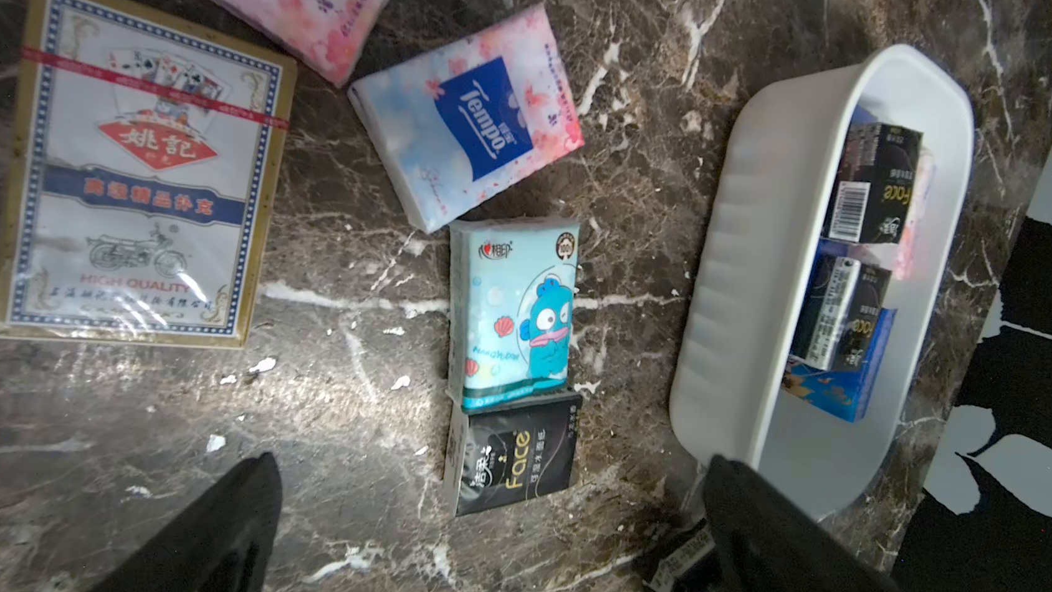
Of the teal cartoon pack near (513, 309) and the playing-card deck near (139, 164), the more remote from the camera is the teal cartoon pack.
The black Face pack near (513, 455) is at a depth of 19.1 cm.
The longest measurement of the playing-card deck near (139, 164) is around 8.6 cm.
